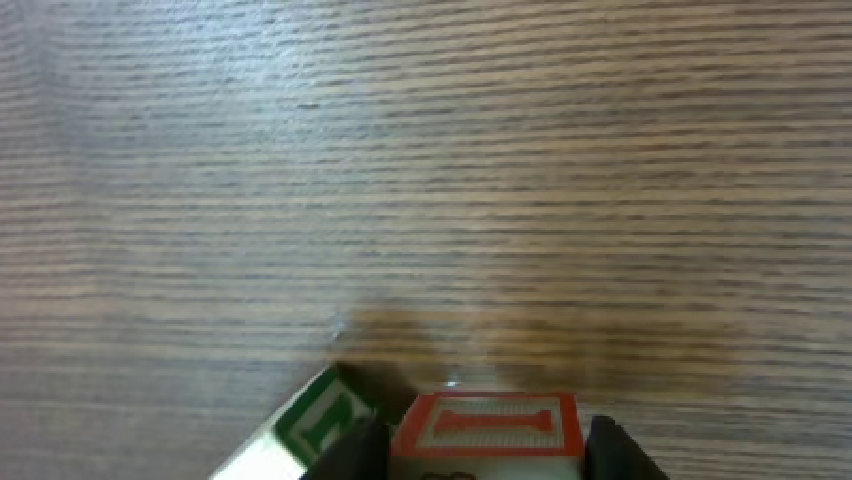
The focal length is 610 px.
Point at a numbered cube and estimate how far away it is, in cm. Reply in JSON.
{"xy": [484, 447], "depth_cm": 8.9}
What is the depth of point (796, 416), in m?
0.126
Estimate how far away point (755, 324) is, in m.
0.123
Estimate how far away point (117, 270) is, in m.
0.150
